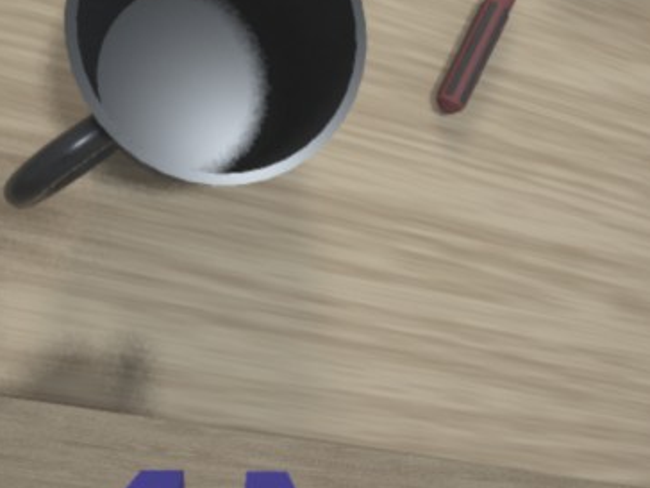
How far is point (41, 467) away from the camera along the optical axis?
917 mm

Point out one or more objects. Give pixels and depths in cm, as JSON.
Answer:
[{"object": "mug", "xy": [204, 45], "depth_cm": 25.9}, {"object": "screwdriver", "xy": [484, 33], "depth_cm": 28.2}]

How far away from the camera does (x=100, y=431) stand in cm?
93.4

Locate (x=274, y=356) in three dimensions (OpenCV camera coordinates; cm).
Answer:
(-2.2, 4.8, 28.2)

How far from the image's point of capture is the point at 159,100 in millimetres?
256

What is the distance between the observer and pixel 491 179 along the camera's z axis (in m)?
0.303

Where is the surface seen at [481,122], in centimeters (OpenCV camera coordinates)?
(7.0, -5.5, 29.9)

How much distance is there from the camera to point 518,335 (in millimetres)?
314

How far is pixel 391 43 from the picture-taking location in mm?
284

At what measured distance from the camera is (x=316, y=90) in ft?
0.740

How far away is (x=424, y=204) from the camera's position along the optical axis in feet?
0.967
